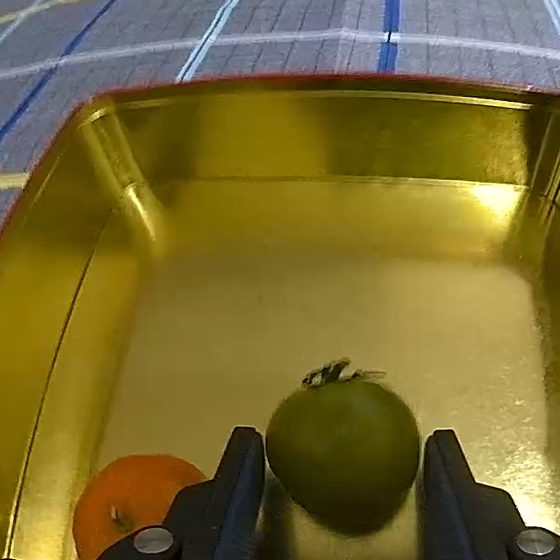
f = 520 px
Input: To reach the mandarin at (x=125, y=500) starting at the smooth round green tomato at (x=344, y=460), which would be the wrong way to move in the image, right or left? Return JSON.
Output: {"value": "right"}
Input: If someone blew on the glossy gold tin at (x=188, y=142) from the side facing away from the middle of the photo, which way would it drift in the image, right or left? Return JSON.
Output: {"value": "right"}
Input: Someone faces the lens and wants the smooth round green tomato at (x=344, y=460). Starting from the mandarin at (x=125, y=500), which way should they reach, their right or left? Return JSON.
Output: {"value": "left"}
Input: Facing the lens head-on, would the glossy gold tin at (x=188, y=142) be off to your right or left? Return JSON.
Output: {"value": "right"}
